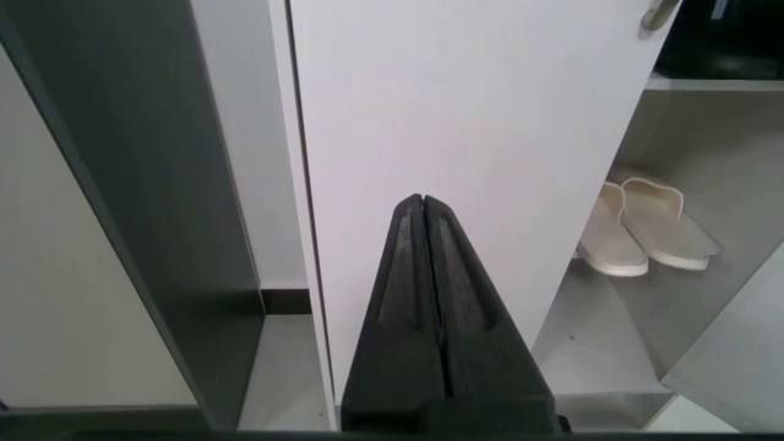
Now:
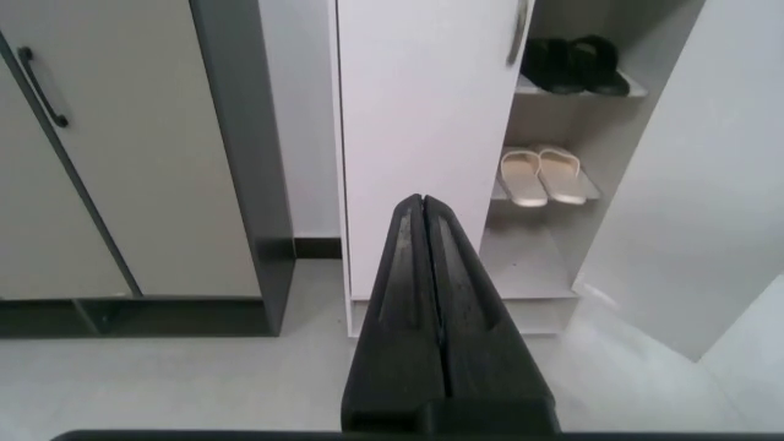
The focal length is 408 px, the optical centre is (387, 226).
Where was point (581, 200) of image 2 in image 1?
[702, 264]
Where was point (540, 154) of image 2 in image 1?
[623, 186]
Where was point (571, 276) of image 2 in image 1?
[661, 363]
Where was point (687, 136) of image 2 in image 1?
out of view
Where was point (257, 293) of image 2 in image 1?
[192, 399]
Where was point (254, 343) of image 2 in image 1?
out of view
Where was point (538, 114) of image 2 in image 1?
hidden
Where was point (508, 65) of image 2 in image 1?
[645, 32]
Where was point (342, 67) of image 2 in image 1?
[295, 40]
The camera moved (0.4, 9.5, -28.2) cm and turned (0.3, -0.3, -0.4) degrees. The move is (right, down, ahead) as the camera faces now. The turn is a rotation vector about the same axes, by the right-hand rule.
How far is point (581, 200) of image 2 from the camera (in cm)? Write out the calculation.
Same point in image 1: (702, 264)
Lens distortion: small
With the camera's turn undone = (702, 264) rotated by (-0.3, 0.3, 0.4) degrees = (705, 269)
Disparity in x = 705 − 581 = 124 px
Pixels from centre = 705 − 387 = 318 px
Depth = (focal length × move right − pixels from centre × move ahead) ÷ disparity = (408 × 0.4 − 318 × (-28.2)) ÷ 124 = (163.2 − (-8967.6)) ÷ 124 = 9130.8 ÷ 124 = 73.6 cm
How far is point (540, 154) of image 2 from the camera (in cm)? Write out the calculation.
Same point in image 1: (623, 186)
Lens distortion: small
With the camera's turn undone = (623, 186) rotated by (-0.3, 0.3, 0.4) degrees = (626, 190)
Disparity in x = 626 − 540 = 86 px
Pixels from centre = 626 − 387 = 239 px
Depth = (focal length × move right − pixels from centre × move ahead) ÷ disparity = (408 × 0.4 − 239 × (-28.2)) ÷ 86 = (163.2 − (-6739.8)) ÷ 86 = 6903 ÷ 86 = 80.3 cm
